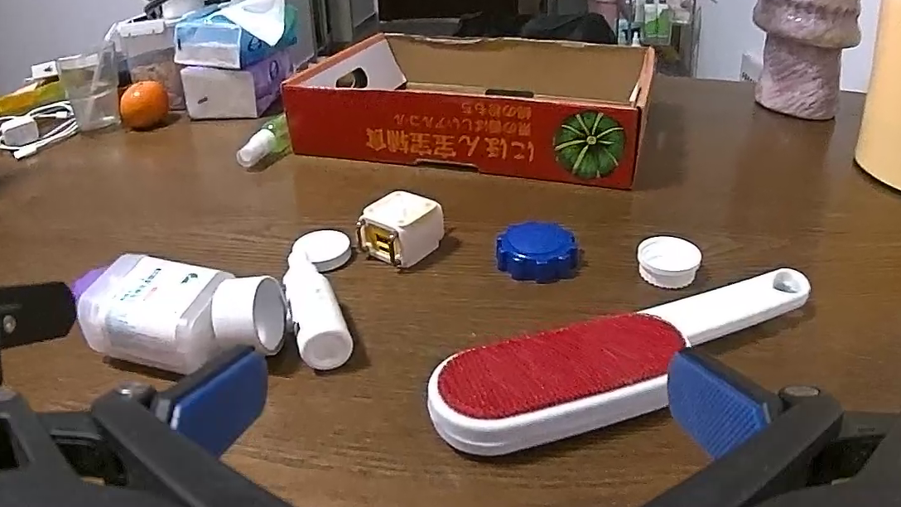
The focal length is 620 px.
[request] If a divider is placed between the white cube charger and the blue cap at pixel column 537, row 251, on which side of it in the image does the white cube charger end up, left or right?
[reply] left
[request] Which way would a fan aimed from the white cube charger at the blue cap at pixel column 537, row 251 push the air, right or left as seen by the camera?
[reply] right
